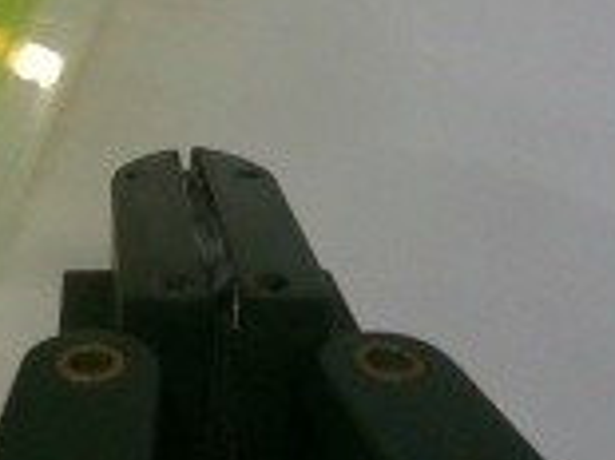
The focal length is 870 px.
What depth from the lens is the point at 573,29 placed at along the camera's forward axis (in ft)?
0.493

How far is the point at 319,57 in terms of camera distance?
151mm

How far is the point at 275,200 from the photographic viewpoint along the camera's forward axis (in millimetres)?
96

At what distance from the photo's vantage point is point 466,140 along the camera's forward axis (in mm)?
147

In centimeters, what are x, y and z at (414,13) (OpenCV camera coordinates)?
(1.8, -3.7, 15.2)

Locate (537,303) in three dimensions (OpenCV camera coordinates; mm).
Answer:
(33, 11, 140)

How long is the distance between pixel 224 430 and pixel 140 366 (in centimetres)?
1.2

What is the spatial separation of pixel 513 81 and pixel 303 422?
3.46 inches

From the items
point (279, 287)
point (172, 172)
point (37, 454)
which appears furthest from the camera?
point (172, 172)

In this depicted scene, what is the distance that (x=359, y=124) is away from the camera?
14.8 cm

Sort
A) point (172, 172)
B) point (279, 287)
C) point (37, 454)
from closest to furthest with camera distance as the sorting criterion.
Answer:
1. point (37, 454)
2. point (279, 287)
3. point (172, 172)

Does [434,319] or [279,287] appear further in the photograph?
[434,319]

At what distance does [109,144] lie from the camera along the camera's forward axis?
0.147m

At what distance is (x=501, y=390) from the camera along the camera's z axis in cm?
13.7

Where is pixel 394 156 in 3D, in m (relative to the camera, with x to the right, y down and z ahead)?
(0.013, -0.012, 0.146)

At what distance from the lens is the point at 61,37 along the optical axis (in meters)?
0.153

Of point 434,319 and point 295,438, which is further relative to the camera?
point 434,319

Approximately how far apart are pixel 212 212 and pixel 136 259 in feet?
0.049

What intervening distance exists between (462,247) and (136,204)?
2.56 inches

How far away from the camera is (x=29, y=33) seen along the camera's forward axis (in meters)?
0.152

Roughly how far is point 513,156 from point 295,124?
34 mm

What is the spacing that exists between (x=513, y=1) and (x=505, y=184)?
0.032m

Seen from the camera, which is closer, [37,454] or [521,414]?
[37,454]
